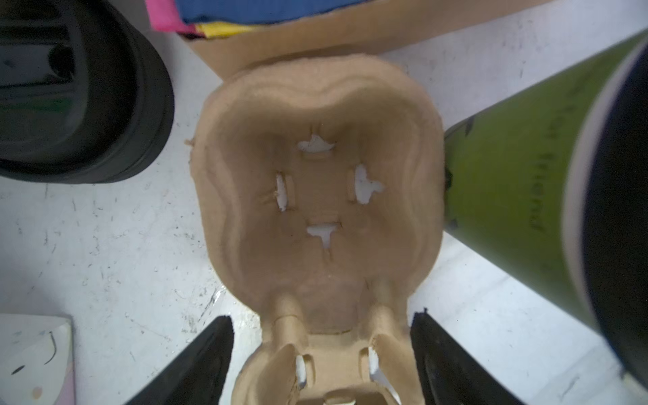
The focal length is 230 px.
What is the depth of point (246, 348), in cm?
15.1
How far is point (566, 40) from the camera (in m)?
0.14
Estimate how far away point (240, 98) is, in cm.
7.9
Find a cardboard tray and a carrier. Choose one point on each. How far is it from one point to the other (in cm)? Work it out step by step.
Cardboard tray: at (297, 38), depth: about 9.2 cm
Carrier: at (316, 175), depth: about 13.2 cm
Offset across the image: about 4.8 cm
Depth offset = 13.2 - 9.2 = 4.0 cm
Total distance = sqrt(offset across the image^2 + depth offset^2) = sqrt(4.8^2 + 4.0^2) = 6.2 cm
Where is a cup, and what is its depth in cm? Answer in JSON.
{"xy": [509, 182], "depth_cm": 6.5}
